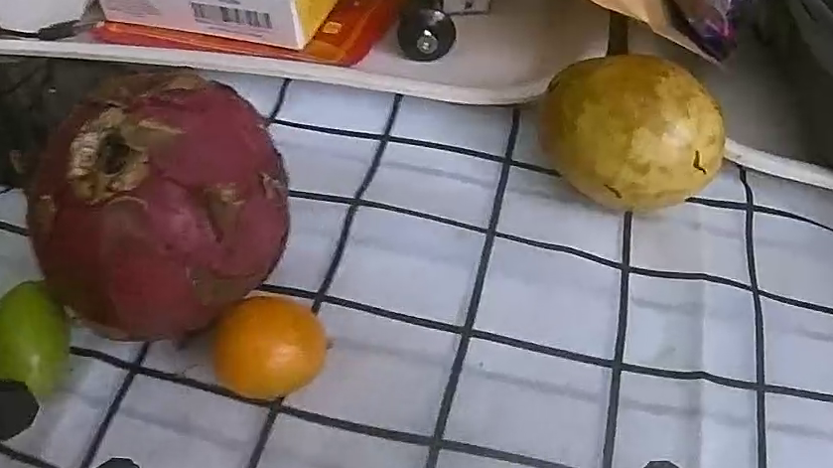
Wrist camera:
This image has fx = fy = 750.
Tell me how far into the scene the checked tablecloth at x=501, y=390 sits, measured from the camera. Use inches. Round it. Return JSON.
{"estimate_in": 8}
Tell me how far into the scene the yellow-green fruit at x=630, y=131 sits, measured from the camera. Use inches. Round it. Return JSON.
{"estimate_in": 9}
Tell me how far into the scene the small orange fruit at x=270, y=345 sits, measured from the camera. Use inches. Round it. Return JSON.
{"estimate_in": 8}
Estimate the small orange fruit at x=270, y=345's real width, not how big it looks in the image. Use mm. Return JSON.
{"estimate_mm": 32}
